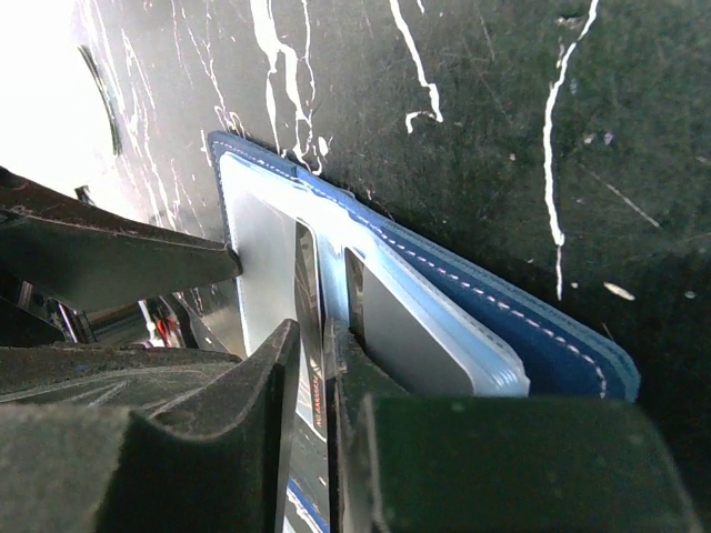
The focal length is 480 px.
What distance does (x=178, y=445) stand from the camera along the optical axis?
0.04m

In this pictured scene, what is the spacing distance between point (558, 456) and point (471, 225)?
2.64 inches

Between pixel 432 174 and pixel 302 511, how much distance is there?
252 mm

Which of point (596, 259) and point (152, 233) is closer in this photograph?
point (596, 259)

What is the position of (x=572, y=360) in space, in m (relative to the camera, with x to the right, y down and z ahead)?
(0.035, 0.015, 0.080)

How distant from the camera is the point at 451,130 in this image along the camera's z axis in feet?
0.30

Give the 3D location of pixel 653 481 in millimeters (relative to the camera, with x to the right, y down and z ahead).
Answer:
(19, 14, 31)

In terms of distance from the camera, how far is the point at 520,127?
0.08 m

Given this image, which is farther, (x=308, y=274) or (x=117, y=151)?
(x=117, y=151)

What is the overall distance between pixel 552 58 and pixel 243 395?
72 mm

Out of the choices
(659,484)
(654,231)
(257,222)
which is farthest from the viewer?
(257,222)

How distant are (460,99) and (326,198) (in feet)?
0.16

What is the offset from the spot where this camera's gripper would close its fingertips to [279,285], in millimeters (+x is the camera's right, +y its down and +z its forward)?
(-13, -12, 22)

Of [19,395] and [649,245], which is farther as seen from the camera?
[19,395]

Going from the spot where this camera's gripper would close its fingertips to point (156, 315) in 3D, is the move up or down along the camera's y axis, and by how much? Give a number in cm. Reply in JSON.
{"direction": "down", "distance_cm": 2.6}

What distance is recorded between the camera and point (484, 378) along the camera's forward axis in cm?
8.9

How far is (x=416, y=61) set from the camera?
0.09 metres

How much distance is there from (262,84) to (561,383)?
0.11 m

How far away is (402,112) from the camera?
99 mm

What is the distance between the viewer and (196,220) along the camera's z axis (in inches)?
9.79

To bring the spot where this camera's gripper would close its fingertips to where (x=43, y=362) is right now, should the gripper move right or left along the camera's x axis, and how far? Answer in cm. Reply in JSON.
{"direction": "left", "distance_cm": 7.1}

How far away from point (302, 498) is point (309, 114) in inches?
9.18

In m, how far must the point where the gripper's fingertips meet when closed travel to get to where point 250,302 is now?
0.06

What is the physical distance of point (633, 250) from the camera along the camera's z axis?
0.234 feet

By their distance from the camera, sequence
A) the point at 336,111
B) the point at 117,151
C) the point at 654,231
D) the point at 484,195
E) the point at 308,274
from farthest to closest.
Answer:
1. the point at 117,151
2. the point at 308,274
3. the point at 336,111
4. the point at 484,195
5. the point at 654,231

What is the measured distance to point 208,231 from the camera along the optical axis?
237 millimetres

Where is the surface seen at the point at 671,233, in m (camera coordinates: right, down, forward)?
(0.042, -0.004, 0.066)
